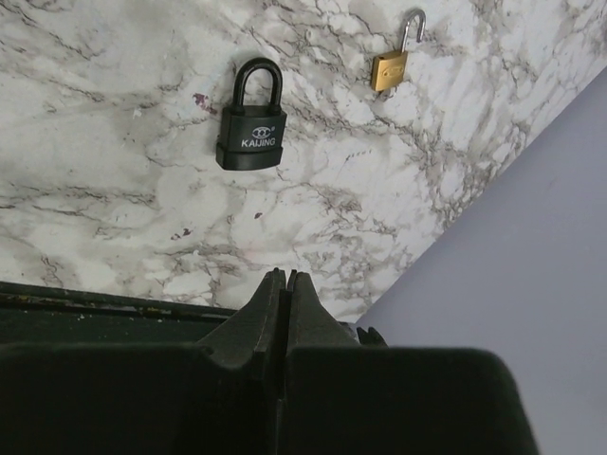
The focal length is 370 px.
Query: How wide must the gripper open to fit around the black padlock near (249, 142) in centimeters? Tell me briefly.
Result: roughly 5.2 centimeters
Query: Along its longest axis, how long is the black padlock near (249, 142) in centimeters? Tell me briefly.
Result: Probably 8.8 centimeters.
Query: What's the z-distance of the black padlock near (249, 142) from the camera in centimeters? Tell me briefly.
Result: It's 30.4 centimeters away.
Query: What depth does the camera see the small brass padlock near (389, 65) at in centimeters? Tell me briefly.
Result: 35.4 centimeters or so.
